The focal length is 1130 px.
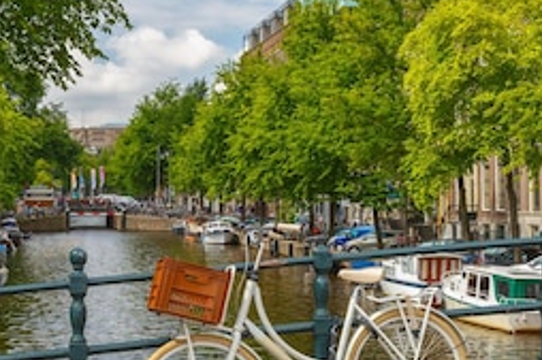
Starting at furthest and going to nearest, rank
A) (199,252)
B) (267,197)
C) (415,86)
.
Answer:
1. (199,252)
2. (267,197)
3. (415,86)

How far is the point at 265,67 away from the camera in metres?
68.8

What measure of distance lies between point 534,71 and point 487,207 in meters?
22.7

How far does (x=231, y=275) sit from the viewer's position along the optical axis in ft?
22.8

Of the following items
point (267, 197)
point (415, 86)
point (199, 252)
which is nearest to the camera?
point (415, 86)

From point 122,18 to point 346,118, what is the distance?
27709 millimetres

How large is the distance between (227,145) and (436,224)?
20.5 meters

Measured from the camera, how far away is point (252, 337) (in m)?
7.09

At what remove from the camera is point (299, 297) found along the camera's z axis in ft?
136

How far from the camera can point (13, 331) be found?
31954 mm

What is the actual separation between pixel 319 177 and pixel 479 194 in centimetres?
1325

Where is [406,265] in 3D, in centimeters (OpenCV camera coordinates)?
(481, 304, 4085)

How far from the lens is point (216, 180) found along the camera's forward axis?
77.4 meters

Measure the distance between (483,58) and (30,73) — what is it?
77.5ft

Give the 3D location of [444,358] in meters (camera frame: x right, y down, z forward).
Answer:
(1.12, 1.16, 7.43)

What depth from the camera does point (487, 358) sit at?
27.0m

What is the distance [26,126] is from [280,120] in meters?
18.7

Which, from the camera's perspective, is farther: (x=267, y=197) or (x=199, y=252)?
(x=199, y=252)

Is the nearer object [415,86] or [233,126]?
[415,86]

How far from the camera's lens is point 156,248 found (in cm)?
7945

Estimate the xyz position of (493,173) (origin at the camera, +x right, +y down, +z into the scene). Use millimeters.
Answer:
(11520, -342, 59530)

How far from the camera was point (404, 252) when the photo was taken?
24.8 ft
